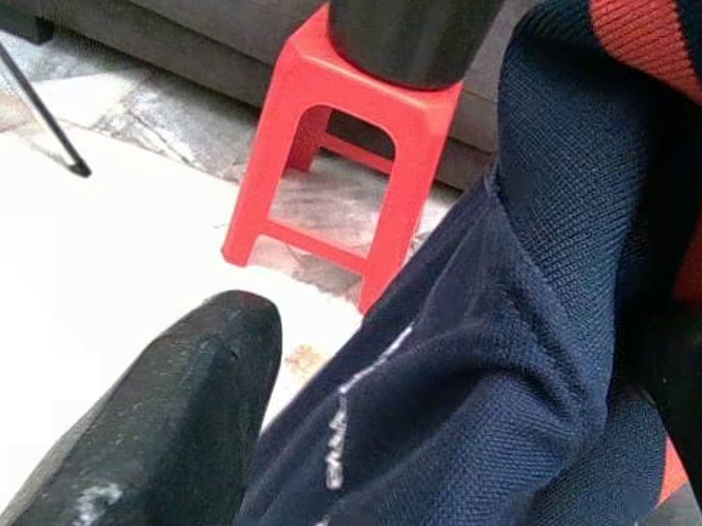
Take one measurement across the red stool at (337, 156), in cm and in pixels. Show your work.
Real span ≈ 28.1 cm
Opposite edges: (257, 129), (429, 187)
Apparent span = √((429 − 257)² + (187 − 129)²) = 182 px
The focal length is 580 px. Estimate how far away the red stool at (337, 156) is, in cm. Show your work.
Depth = focal length × real span ÷ apparent span = 580 × 28.1 ÷ 182 = 89.5 cm
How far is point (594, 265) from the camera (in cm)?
7.9
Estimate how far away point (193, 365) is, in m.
0.068
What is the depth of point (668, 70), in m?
0.069
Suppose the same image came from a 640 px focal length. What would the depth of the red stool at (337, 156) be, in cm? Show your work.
Depth = focal length × real span ÷ apparent span = 640 × 28.1 ÷ 182 = 98.8 cm
